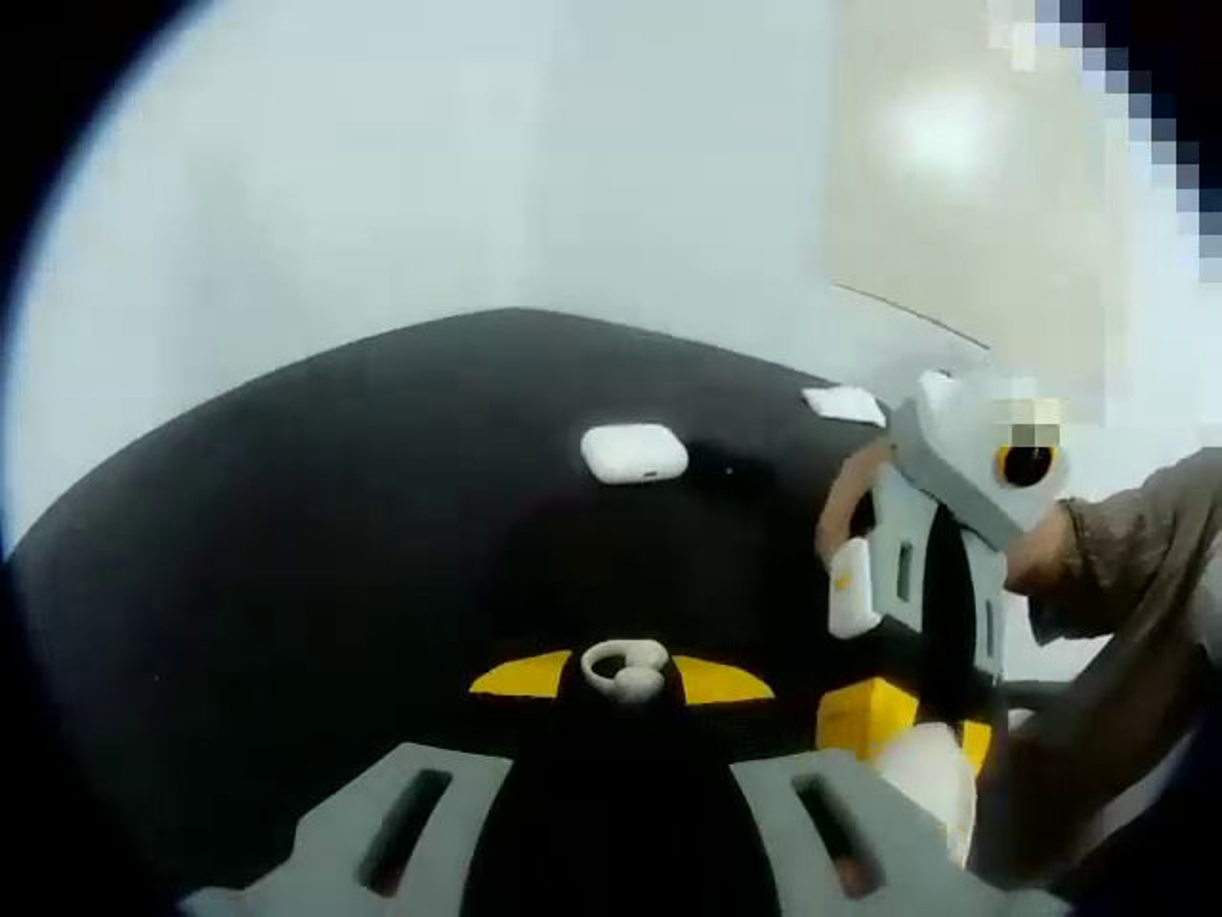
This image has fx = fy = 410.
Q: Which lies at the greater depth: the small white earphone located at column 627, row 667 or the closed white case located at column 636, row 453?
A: The closed white case.
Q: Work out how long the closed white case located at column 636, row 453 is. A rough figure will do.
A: Approx. 6 cm.
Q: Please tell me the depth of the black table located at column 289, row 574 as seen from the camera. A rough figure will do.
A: Approx. 13 cm.
